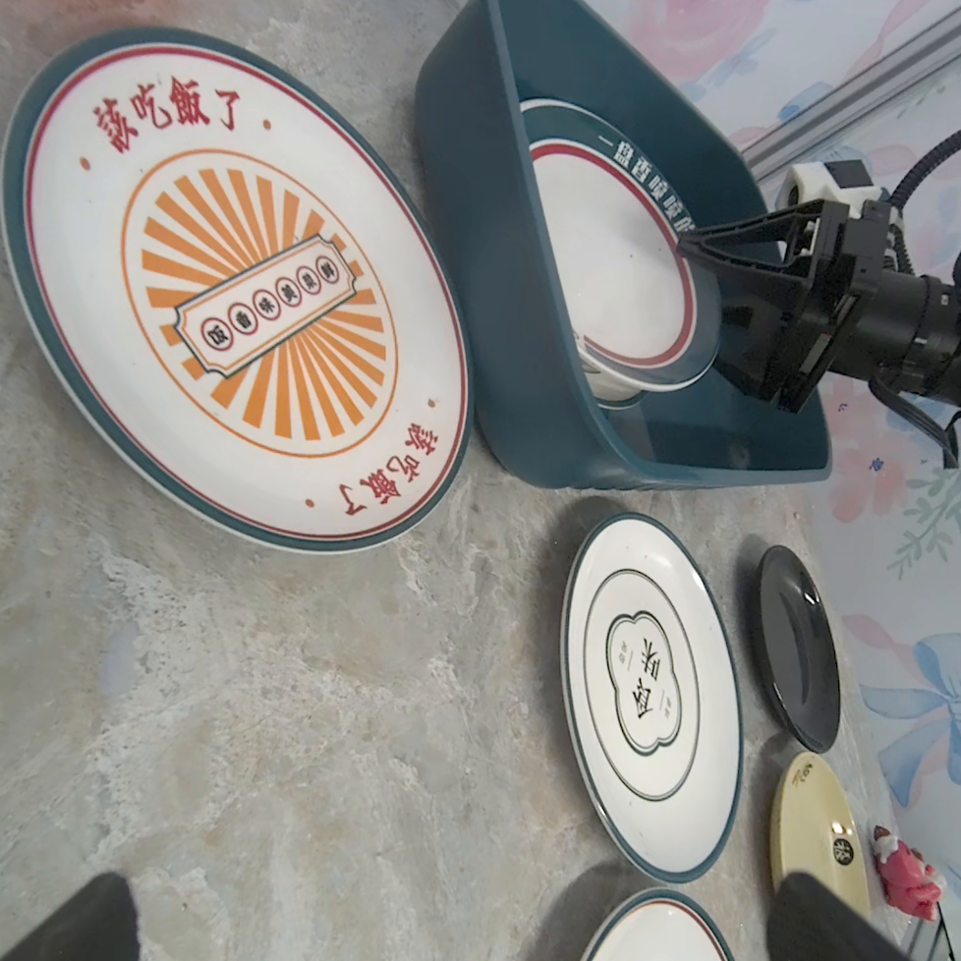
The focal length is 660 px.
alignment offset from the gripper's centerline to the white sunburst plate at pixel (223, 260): 8.7 centimetres left, then 6.0 centimetres up
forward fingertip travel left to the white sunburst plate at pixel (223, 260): 19.4 centimetres
